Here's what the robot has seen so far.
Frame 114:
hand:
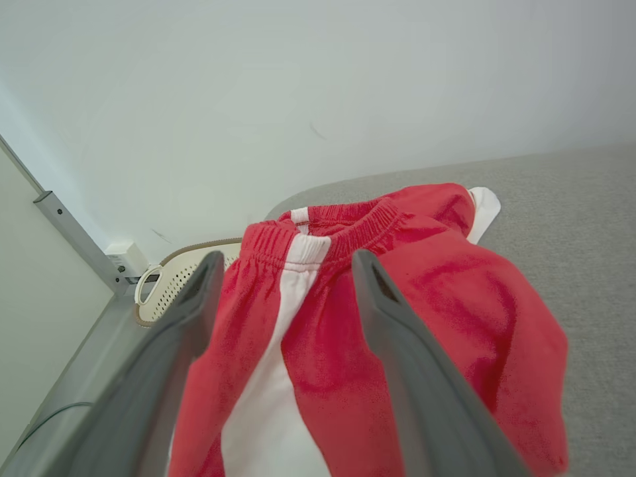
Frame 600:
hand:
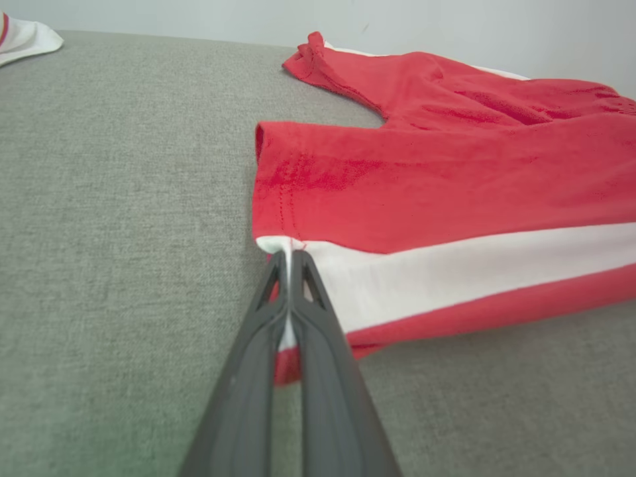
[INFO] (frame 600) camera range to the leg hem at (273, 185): 15 cm
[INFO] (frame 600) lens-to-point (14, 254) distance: 11 cm
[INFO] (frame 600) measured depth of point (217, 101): 20 cm
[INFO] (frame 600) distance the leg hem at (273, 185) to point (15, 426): 13 cm
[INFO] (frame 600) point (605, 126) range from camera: 23 cm
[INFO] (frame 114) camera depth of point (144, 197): 65 cm
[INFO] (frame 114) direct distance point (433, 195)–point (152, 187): 58 cm
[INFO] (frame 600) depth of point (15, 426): 8 cm
